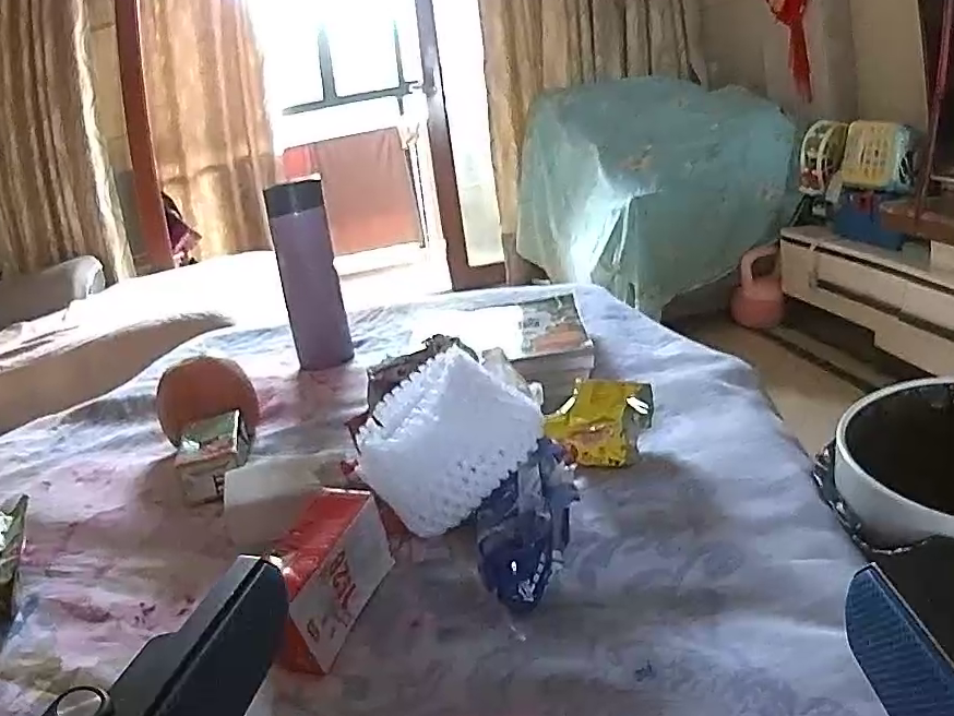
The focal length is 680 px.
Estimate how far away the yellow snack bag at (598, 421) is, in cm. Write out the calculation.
Actual size ≈ 5.3 cm
Opposite edges: (598, 380), (598, 468)
Size in pixels = 468 - 380 = 88 px
Depth = focal length * actual size / size in pixels = 680 * 5.3 / 88 = 41.0 cm
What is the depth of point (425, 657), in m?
0.27
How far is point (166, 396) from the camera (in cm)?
49.6
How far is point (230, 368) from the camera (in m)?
0.53
